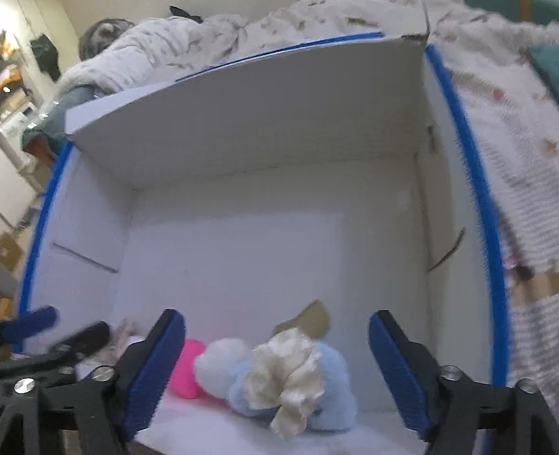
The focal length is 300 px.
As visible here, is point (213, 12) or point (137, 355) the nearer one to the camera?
point (137, 355)

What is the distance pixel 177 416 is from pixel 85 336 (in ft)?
0.253

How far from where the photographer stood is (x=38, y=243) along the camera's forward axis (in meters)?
0.204

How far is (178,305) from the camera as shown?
0.258 m

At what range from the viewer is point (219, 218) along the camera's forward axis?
0.929 feet

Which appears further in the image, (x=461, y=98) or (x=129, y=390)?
(x=461, y=98)

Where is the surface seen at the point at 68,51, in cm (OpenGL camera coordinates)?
(-239.6, 203.7, -226.3)

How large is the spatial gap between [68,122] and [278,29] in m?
0.892

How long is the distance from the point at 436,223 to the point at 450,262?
0.043m

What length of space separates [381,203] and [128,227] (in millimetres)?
284

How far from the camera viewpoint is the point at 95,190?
280 mm

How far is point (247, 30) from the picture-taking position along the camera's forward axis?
3.430ft

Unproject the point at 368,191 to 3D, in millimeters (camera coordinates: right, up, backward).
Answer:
(76, 31, -244)

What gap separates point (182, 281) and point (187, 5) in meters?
1.568

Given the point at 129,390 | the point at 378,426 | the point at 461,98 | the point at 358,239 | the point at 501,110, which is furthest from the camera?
the point at 461,98

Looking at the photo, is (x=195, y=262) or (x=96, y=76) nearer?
(x=195, y=262)

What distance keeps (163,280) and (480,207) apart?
0.272m

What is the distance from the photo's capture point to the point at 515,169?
0.247 m

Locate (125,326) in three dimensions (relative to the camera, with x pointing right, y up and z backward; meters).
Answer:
(-0.146, -0.092, -0.240)

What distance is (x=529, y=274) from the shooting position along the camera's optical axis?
0.185 meters

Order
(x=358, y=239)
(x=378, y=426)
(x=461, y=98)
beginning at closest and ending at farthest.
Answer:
(x=378, y=426) → (x=358, y=239) → (x=461, y=98)

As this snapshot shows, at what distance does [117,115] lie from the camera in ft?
0.724

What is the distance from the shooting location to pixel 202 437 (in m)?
0.123
